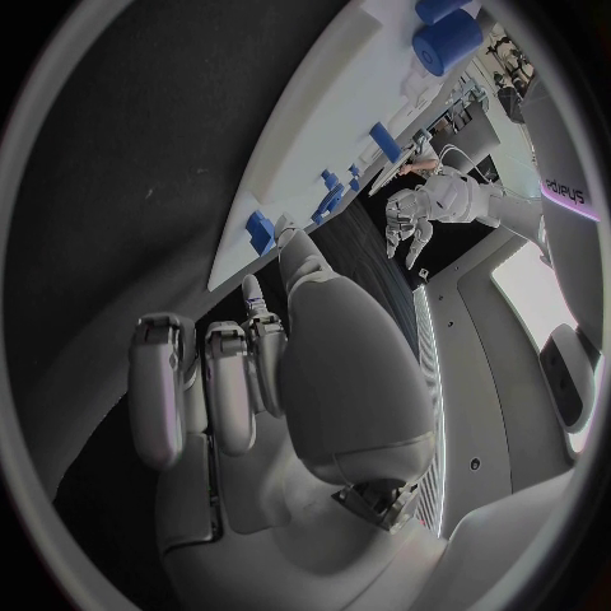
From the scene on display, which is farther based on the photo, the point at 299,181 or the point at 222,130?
the point at 299,181

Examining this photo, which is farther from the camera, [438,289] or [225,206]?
[438,289]

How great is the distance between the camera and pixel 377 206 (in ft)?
8.74

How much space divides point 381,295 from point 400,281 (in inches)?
47.86

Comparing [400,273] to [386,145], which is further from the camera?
[400,273]

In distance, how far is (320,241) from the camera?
110.3 cm

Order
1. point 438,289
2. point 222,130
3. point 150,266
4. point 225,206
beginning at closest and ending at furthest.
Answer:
1. point 222,130
2. point 150,266
3. point 225,206
4. point 438,289

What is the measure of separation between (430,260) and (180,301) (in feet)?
12.30

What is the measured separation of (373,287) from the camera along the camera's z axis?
1.49 m

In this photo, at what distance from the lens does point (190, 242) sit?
104mm

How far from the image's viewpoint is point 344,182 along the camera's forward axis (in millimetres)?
291

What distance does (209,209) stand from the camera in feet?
0.32

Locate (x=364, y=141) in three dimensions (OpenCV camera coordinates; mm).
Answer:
(74, -152, 157)

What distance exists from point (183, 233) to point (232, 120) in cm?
6.4

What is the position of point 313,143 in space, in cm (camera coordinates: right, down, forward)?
(0.8, -8.6, 9.4)

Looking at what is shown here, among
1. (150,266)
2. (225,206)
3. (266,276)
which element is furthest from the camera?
(266,276)

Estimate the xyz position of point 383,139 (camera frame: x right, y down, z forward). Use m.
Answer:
(0.086, -0.138, 0.134)

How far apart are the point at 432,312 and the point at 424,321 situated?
196 mm

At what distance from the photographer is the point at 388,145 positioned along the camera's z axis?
134mm

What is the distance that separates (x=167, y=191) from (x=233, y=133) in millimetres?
41

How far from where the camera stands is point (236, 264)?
0.20 metres

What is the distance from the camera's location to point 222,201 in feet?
0.34

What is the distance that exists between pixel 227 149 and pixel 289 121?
36mm
